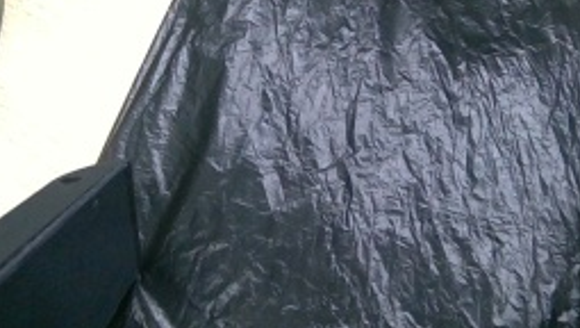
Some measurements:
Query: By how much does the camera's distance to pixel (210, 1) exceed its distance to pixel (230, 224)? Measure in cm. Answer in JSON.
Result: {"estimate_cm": 2.3}
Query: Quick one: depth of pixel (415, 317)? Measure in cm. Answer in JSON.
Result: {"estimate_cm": 9.4}
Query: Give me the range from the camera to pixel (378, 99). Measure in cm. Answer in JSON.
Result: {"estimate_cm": 11.2}
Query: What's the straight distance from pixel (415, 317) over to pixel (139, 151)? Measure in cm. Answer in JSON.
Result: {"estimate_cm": 6.7}
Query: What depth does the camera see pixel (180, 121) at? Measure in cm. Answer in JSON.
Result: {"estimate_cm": 11.3}
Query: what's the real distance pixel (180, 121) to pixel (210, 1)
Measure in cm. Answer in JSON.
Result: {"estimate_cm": 3.5}
